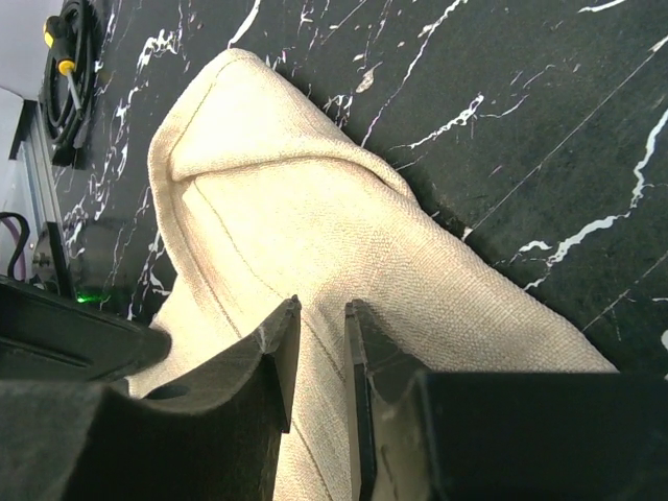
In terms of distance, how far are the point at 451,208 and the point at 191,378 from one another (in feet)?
0.288

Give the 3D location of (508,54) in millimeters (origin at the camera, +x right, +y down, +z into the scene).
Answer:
(49, -54, 124)

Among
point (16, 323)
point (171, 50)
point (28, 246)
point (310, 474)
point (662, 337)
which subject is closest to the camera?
point (662, 337)

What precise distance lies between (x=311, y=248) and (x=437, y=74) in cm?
7.1

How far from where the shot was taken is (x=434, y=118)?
0.140 metres

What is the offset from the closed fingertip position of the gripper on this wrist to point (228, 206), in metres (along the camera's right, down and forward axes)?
(-0.040, -0.038, 0.045)

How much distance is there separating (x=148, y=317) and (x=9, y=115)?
43.3 cm

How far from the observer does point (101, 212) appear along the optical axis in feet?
1.153

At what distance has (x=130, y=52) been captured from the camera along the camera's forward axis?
0.328 m

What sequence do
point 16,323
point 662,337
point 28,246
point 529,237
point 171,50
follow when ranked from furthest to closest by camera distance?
point 28,246, point 171,50, point 16,323, point 529,237, point 662,337

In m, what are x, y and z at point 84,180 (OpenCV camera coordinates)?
(-0.214, -0.060, 0.391)

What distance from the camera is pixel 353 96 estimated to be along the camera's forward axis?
166 mm

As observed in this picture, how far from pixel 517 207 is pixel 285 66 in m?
0.124

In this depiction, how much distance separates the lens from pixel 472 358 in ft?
0.399

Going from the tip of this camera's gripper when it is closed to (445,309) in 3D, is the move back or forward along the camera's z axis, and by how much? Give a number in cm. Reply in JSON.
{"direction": "back", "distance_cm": 2.2}

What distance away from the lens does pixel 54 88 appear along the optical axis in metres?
0.482

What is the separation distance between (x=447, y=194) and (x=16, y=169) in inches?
25.51

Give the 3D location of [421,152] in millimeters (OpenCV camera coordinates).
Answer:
(28, -31, 143)

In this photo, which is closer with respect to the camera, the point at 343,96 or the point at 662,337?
the point at 662,337

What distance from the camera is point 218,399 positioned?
67 mm

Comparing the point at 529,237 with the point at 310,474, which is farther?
the point at 310,474

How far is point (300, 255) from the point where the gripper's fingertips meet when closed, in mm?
25

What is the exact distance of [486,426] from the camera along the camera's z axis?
0.031m

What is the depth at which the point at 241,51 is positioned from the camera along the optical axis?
20.2cm

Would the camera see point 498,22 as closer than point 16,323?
Yes

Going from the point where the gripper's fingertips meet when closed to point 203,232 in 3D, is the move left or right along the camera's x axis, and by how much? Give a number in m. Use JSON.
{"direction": "left", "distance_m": 0.054}

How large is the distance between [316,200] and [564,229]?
0.080 metres
